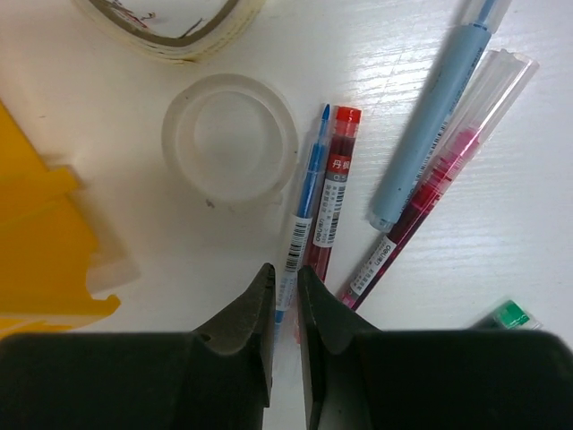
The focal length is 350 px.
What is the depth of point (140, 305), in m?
0.179
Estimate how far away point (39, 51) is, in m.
0.137
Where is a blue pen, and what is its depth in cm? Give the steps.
Position in the image: (484, 13)
Edges: (420, 102), (450, 118)
Size in the image = sqrt((450 - 420)^2 + (118 - 102)^2) = 34 px
Actual size: about 1.3 cm
Depth = focal length * actual size / size in the image = 350 * 1.3 / 34 = 13.4 cm
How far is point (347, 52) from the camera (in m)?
0.131
